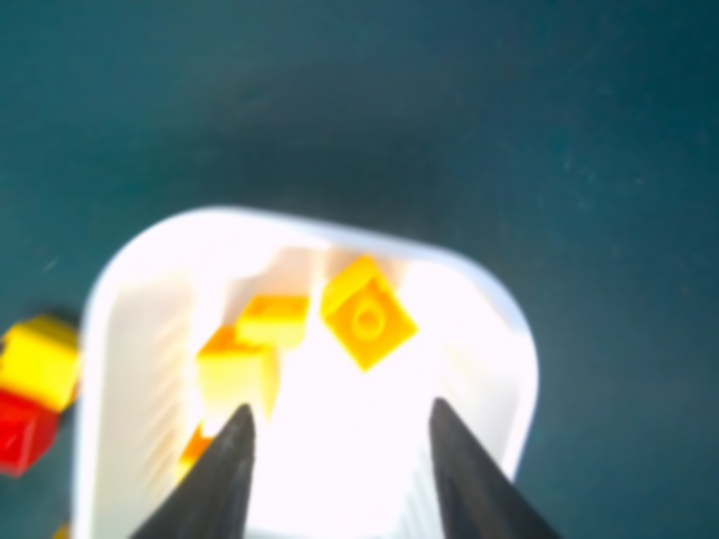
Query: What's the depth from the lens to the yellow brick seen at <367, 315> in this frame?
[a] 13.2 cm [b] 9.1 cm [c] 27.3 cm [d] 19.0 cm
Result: [a] 13.2 cm
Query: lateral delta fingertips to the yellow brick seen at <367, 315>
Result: 1.5 cm right
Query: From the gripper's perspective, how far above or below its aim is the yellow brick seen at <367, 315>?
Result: 0.2 cm up
